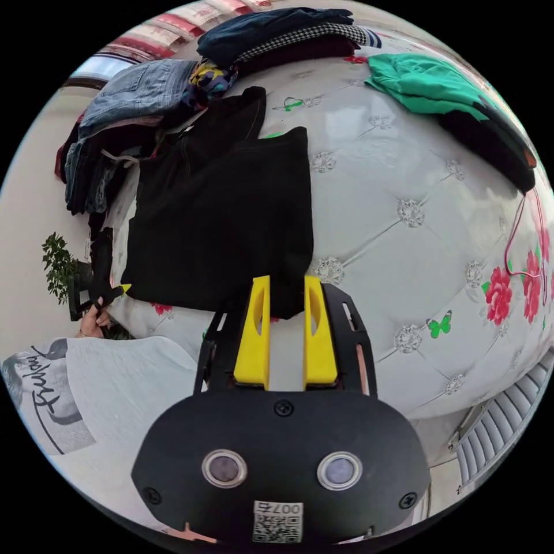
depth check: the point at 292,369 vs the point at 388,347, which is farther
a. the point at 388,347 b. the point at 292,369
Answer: b. the point at 292,369
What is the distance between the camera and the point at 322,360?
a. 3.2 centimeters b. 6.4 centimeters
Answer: b. 6.4 centimeters
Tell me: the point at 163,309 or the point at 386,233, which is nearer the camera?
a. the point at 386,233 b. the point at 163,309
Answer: a. the point at 386,233
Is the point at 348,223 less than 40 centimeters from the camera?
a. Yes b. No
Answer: a. Yes
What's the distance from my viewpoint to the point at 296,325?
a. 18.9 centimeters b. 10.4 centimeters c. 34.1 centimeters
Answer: a. 18.9 centimeters
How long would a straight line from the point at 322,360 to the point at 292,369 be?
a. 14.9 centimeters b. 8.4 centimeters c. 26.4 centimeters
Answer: a. 14.9 centimeters
